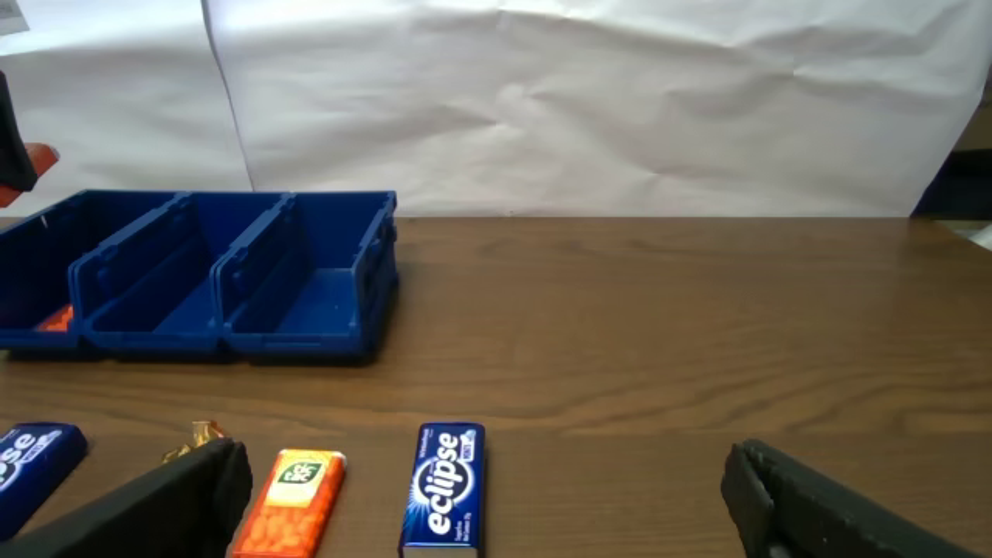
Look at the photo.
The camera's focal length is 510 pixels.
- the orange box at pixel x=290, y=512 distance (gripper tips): 0.21 m.
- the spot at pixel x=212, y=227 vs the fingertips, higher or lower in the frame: Higher.
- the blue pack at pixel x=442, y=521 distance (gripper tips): 0.17 m.
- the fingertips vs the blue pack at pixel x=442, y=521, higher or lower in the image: Higher.
